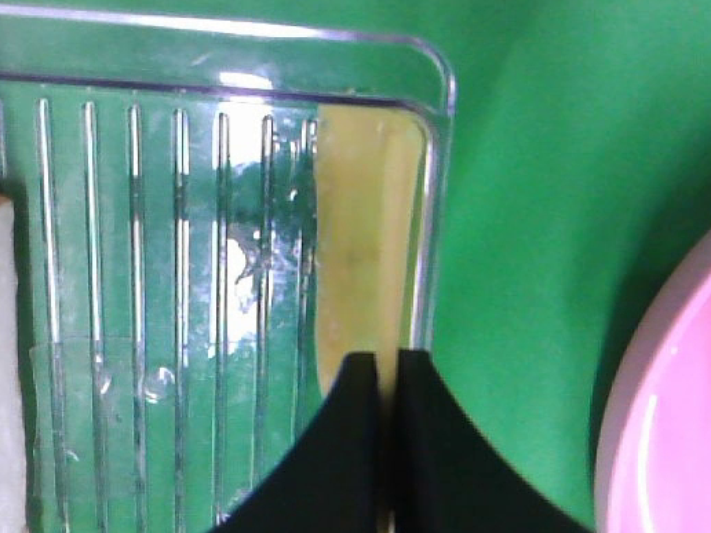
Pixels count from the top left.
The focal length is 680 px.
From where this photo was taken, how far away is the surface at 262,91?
The depth is 17.0 centimetres.
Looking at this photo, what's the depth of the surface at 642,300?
The depth is 19.0 centimetres.
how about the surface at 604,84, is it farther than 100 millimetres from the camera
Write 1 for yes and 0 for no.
1
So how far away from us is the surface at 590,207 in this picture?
18.1 centimetres.
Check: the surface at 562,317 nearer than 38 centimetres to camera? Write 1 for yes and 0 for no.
1
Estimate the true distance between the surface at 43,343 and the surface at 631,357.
roughly 15.5 centimetres
